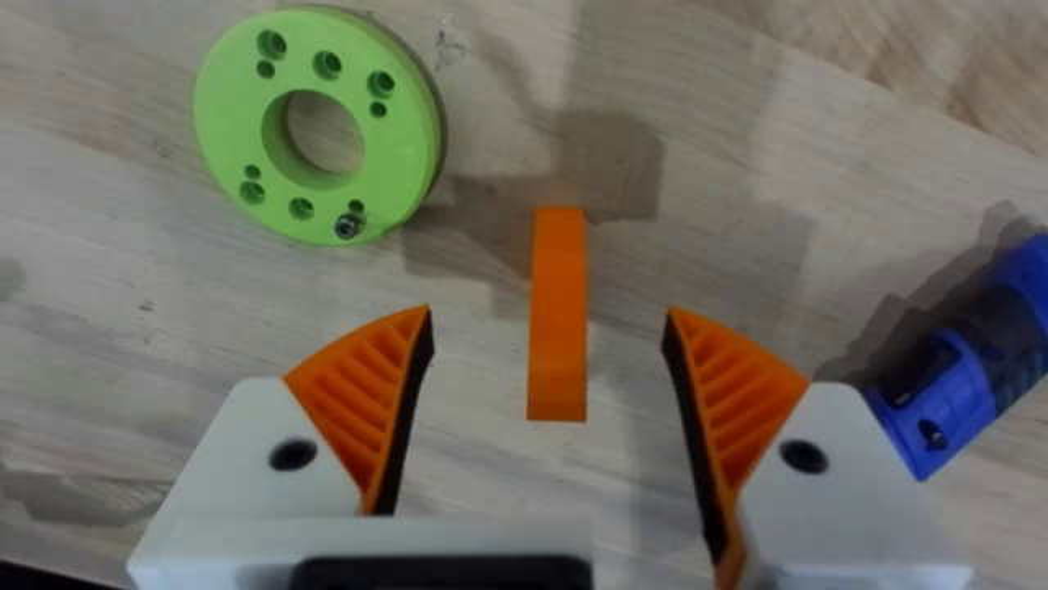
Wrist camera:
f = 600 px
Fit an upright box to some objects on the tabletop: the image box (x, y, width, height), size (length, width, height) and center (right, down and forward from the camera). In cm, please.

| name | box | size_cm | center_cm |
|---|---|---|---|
| orange rectangular block | [527, 206, 61, 215] | [4.1, 1.9, 8.8] | [1.2, 0.0, 22.5] |
| green plastic ring | [195, 8, 249, 236] | [8.9, 8.4, 2.3] | [-7.5, -6.3, 22.8] |

